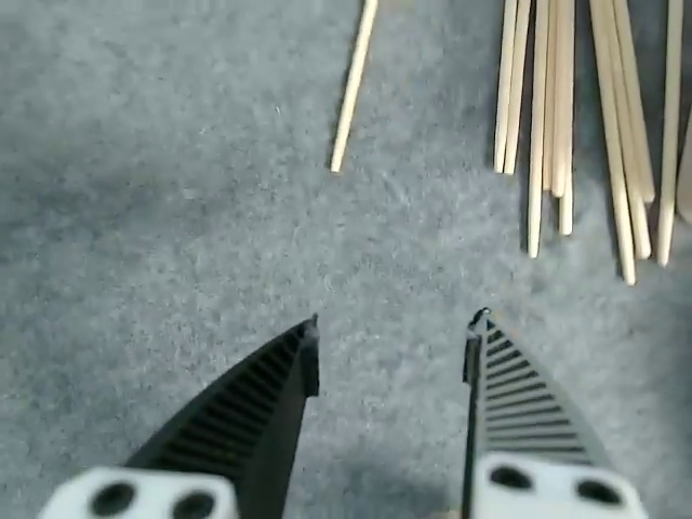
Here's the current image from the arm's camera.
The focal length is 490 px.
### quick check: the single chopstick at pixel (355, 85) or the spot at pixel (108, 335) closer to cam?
The single chopstick at pixel (355, 85).

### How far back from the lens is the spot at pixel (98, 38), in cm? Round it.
About 26 centimetres.

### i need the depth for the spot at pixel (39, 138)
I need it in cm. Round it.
About 27 centimetres.

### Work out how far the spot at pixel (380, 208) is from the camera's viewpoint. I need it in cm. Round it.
About 25 centimetres.

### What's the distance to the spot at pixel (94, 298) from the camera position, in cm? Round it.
About 28 centimetres.

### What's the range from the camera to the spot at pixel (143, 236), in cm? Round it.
About 27 centimetres.

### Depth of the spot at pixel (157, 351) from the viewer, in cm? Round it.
About 28 centimetres.

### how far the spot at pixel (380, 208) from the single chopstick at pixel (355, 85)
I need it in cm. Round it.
About 6 centimetres.

